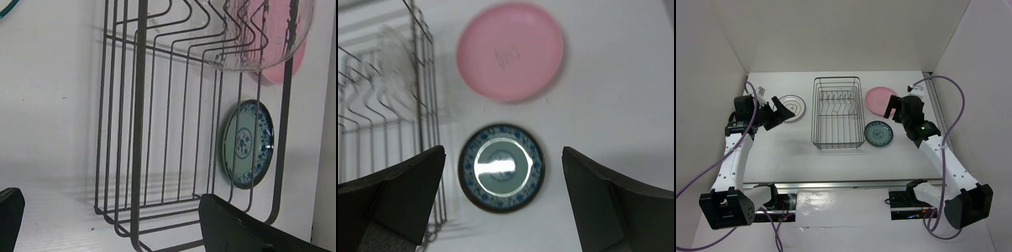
Question: Gripper aimed at the dish rack located at column 140, row 107, within 3.5 cm?
Answer: No

Question: How far ahead of your fingertips is the dish rack located at column 140, row 107, counting only the way the gripper faces?
Answer: Approximately 12.7 cm

